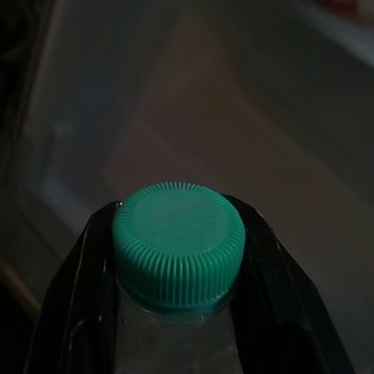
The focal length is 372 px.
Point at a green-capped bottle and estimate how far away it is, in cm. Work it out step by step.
Location: (179, 251)
Endpoints: (117, 278), (235, 278)
Apparent span = 235 - 117 = 118 px
Actual span: about 2.3 cm
Depth = focal length * actual span / apparent span = 372 * 2.3 / 118 = 7.3 cm
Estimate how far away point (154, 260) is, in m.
0.068
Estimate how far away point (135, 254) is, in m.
0.070
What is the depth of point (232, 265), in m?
0.071
